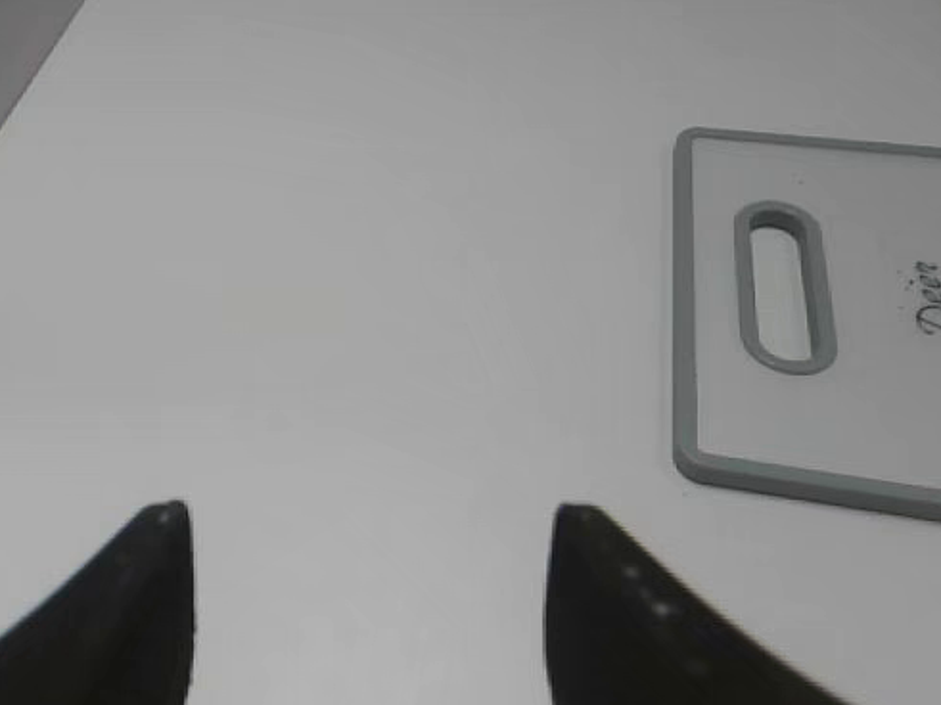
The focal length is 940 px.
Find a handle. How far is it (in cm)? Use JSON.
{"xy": [780, 217], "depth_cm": 48.6}
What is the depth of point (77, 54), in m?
0.64
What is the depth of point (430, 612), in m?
0.36
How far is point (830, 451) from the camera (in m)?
0.40
